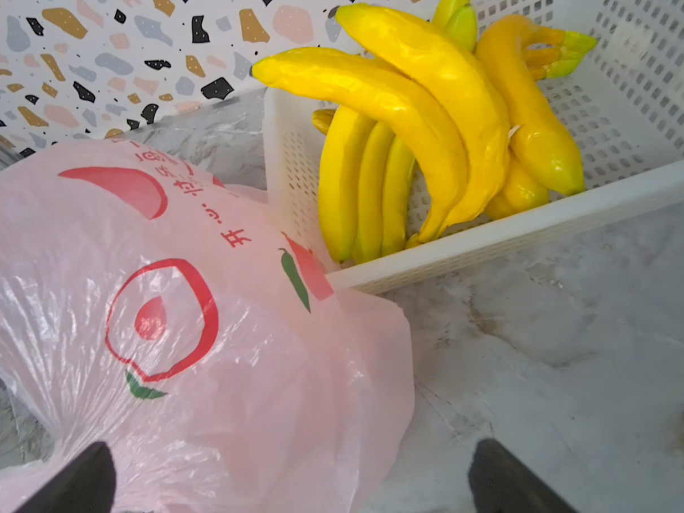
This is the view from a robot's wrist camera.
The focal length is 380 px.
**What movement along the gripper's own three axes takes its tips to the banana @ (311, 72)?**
Right: 10 millimetres; up: 70 millimetres; forward: 233 millimetres.

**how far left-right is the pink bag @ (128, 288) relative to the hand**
Left: 78 millimetres.

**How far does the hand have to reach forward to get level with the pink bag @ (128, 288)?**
Around 85 millimetres.

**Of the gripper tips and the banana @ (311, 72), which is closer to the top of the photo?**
The banana @ (311, 72).

